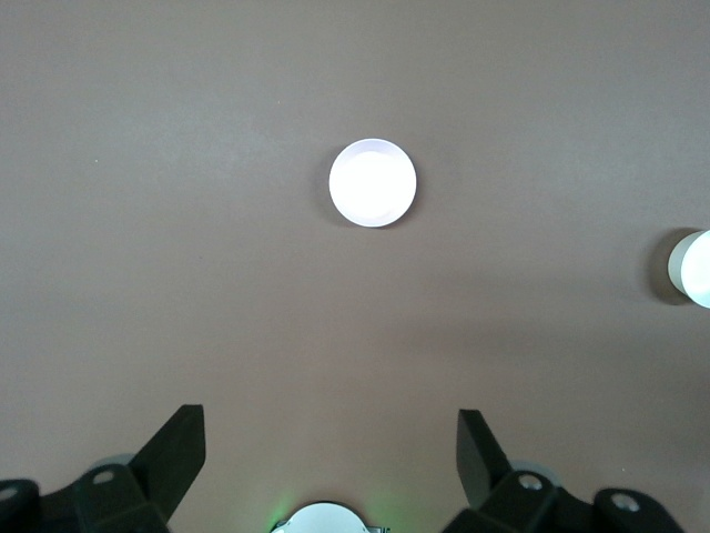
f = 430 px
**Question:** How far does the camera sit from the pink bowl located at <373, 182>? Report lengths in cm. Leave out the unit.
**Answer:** 63.2

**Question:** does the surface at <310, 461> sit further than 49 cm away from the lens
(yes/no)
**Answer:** Yes.

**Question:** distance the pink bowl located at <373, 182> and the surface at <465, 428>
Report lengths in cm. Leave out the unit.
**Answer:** 52.6

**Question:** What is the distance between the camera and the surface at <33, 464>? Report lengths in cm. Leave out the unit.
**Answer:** 71.2

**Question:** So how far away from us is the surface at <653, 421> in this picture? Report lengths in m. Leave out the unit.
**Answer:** 0.682

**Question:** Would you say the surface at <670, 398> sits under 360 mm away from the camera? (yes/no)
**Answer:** No.

